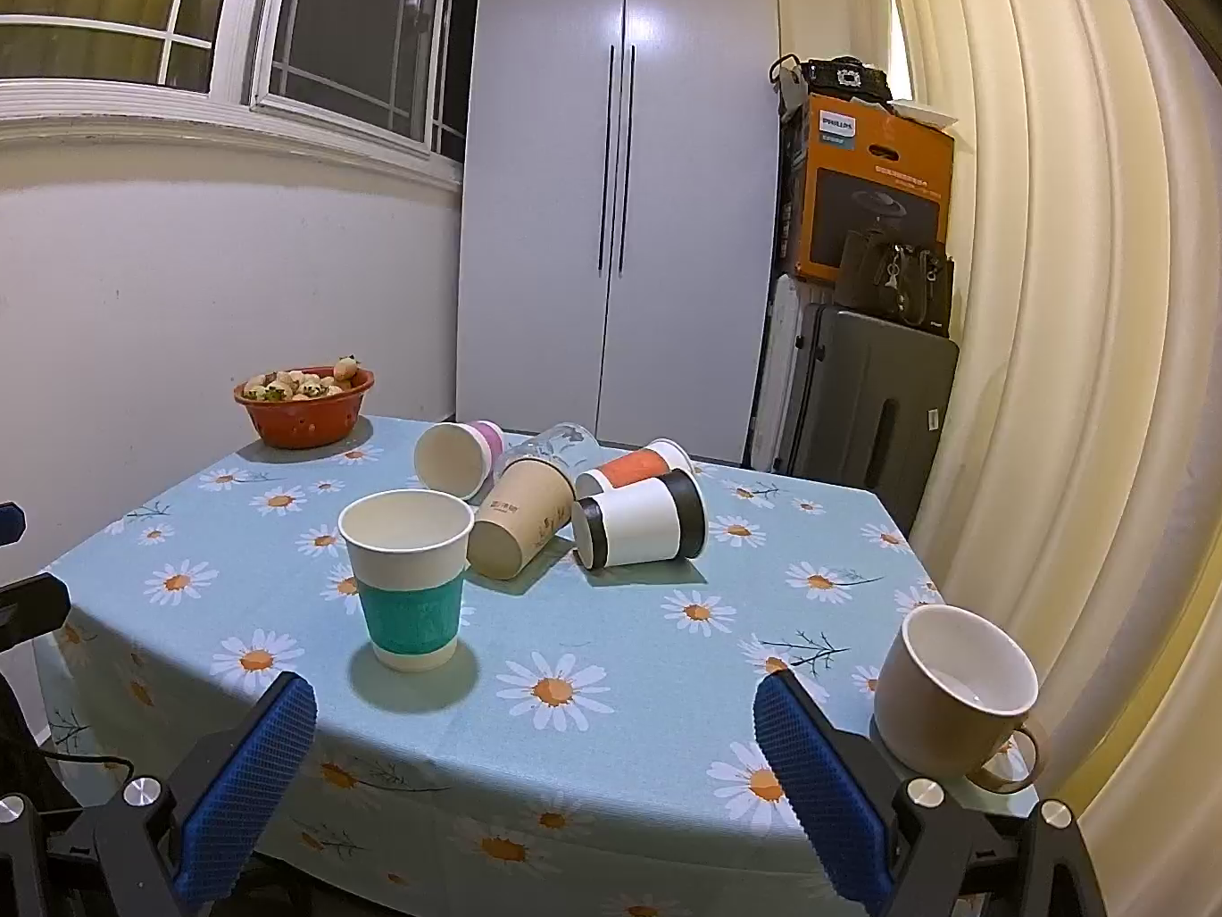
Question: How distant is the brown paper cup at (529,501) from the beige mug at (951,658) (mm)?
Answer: 323

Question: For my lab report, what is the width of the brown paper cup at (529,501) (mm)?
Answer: 55

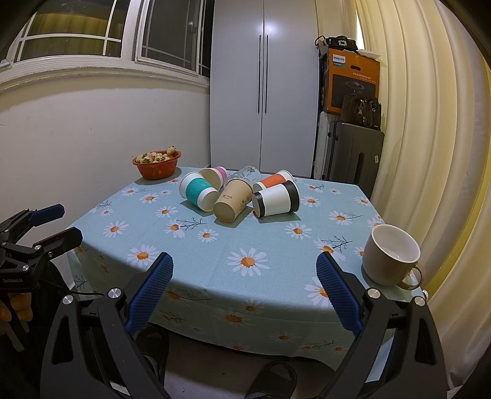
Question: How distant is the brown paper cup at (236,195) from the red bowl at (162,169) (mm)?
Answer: 341

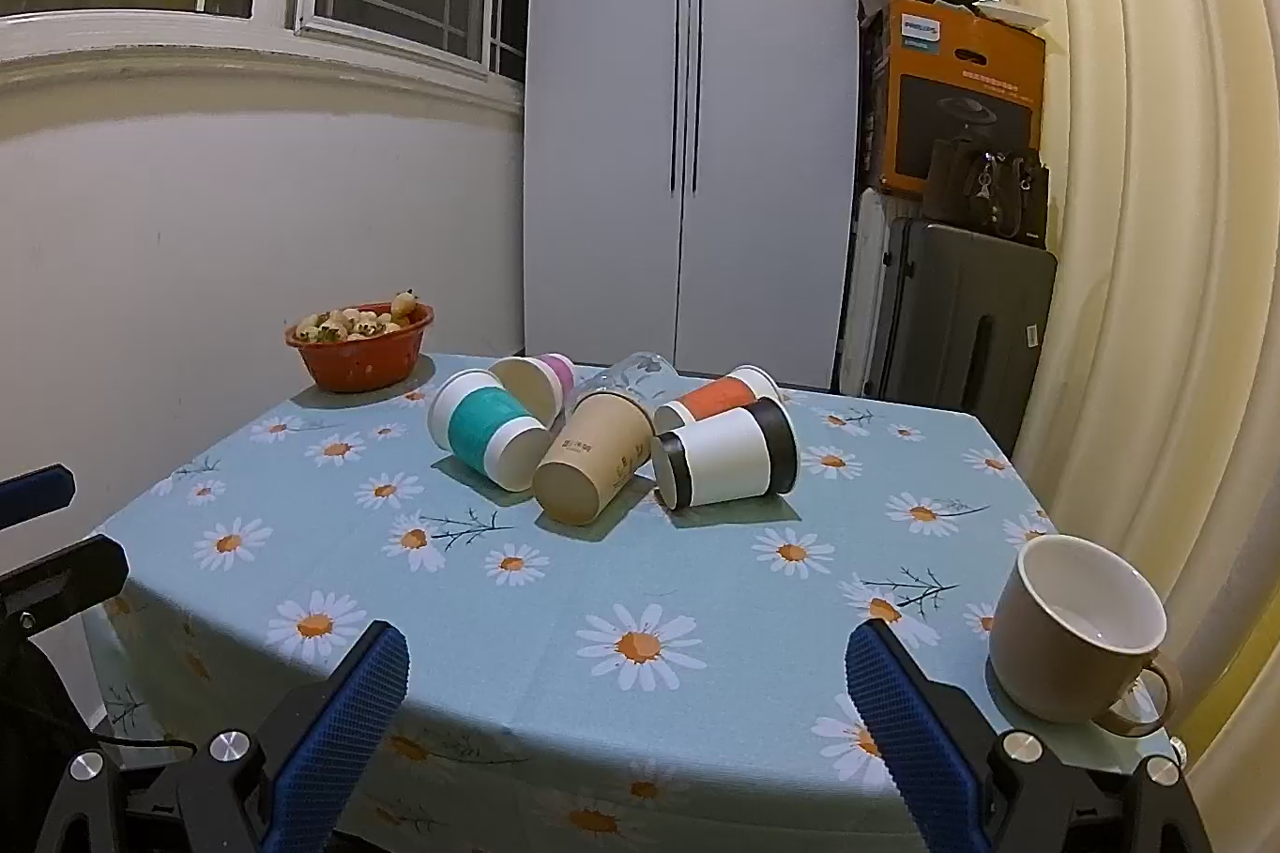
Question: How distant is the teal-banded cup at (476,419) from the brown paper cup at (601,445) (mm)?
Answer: 103

